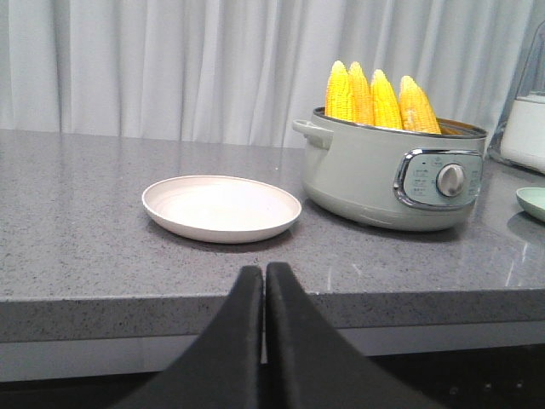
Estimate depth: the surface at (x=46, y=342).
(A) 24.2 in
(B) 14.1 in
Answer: (B) 14.1 in
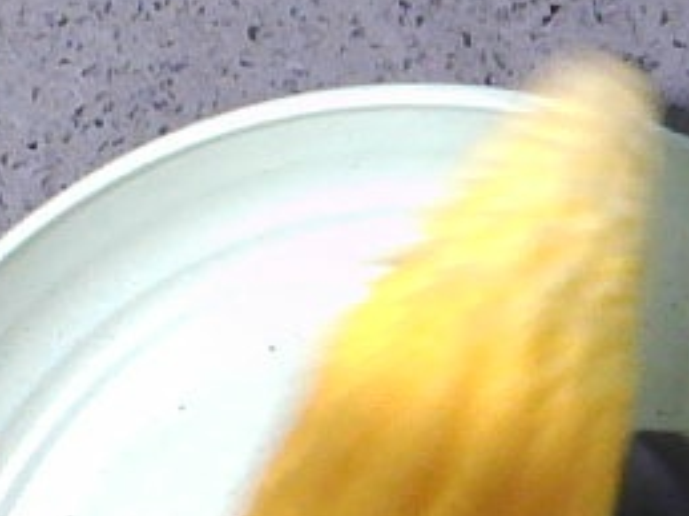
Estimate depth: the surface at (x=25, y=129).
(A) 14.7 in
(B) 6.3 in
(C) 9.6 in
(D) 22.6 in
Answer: (C) 9.6 in
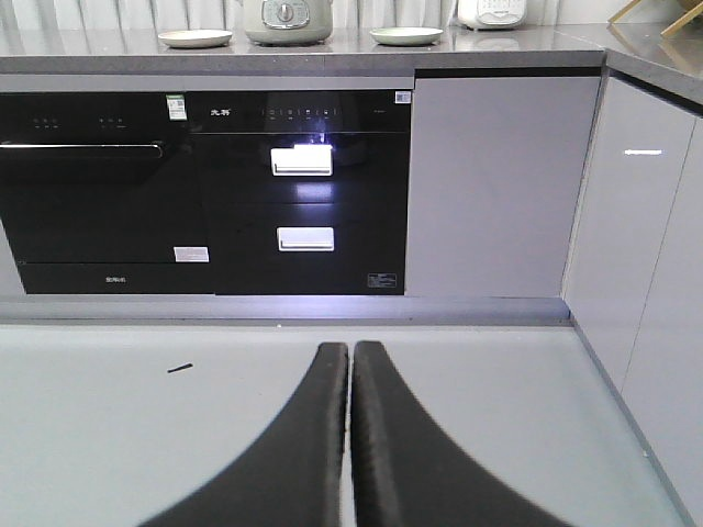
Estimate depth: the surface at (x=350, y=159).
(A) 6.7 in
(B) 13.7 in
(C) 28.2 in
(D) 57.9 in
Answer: (D) 57.9 in
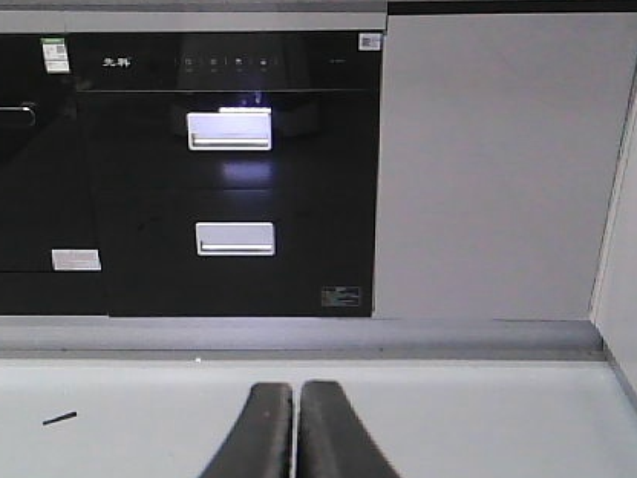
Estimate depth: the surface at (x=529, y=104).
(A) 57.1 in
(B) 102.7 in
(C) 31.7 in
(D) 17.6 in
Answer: (A) 57.1 in
